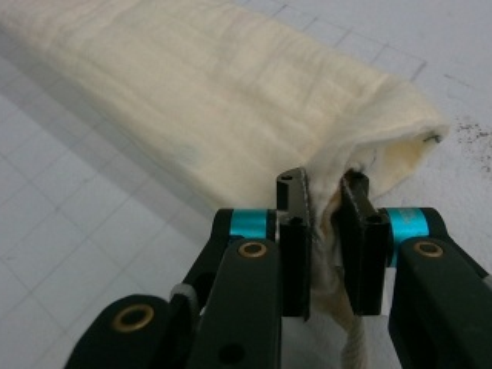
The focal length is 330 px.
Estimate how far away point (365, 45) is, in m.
0.158
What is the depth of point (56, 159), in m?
0.137
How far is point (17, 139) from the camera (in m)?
0.144
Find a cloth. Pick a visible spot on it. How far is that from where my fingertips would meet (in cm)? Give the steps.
Where the fingertips would meet: at (310, 209), depth ≈ 11.2 cm
Cloth: at (237, 100), depth ≈ 13.2 cm
Forward = object depth − fingertip depth = 13.2 − 11.2 = 2.0 cm
Right of the fingertips ≈ -2.7 cm
Down from the fingertips ≈ -4.2 cm
Straight-line distance = √(forward² + right² + down²) = √(2.0² + (-2.7)² + (-4.2)²) = 5.4 cm
